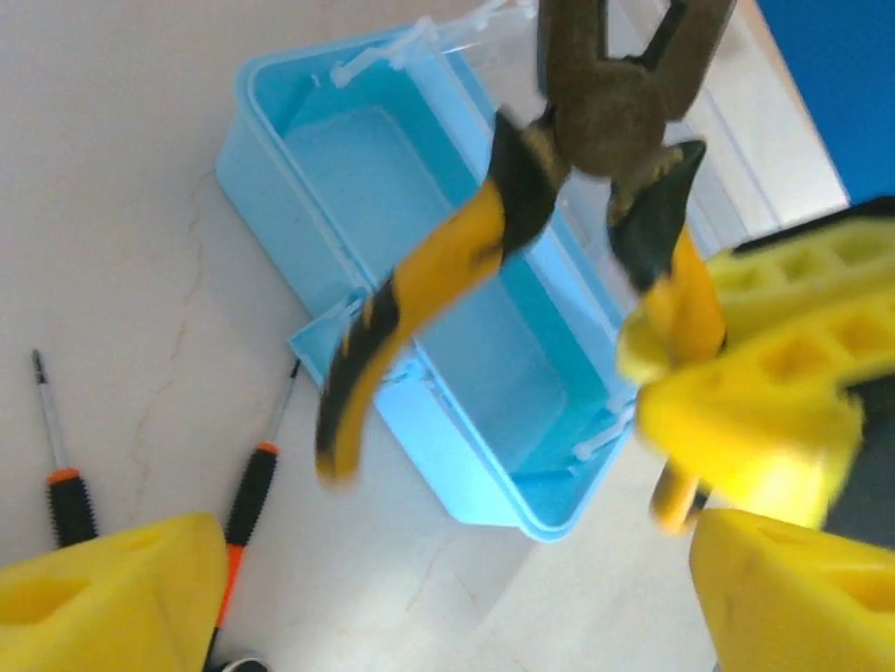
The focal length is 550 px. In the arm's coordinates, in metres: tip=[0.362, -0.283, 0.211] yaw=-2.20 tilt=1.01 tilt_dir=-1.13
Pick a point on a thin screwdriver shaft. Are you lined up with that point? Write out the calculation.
Thin screwdriver shaft: at (60, 461)
Spot straight below the gripper: (192, 553)
Error right in the picture ~ -0.055 m
Error up in the picture ~ 0.034 m
Picture right, in the arm's axes = (cos(yaw), sin(yaw)) = (cos(-2.20), sin(-2.20)) = (-0.589, -0.808)
Picture up, in the arm's axes = (-sin(yaw), cos(yaw)) = (0.808, -0.589)
Move = error right * picture right + error up * picture up = -0.055 * (-0.589, -0.808) + 0.034 * (0.808, -0.589) = (0.060, 0.024) m
Target = tip + move = (0.362, -0.283) + (0.060, 0.024) = (0.422, -0.259) m
Length of the move = sqrt(0.060**2 + 0.024**2) = 0.065 m
Lined up (within 0.02 m)? 0.065 >= 0.02, so no
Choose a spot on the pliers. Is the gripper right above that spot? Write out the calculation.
Pliers: at (610, 108)
Spot straight below the gripper: (192, 553)
Error right in the picture ~ 0.002 m
Error up in the picture ~ 0.063 m
Picture right, in the arm's axes = (cos(yaw), sin(yaw)) = (cos(-2.20), sin(-2.20)) = (-0.589, -0.808)
Picture up, in the arm's axes = (-sin(yaw), cos(yaw)) = (0.808, -0.589)
Move = error right * picture right + error up * picture up = 0.002 * (-0.589, -0.808) + 0.063 * (0.808, -0.589) = (0.050, -0.039) m
Target = tip + move = (0.362, -0.283) + (0.050, -0.039) = (0.412, -0.322) m
Length of the move = sqrt(0.050**2 + (-0.039)**2) = 0.063 m
Lined up (within 0.02 m)? 0.063 >= 0.02, so no
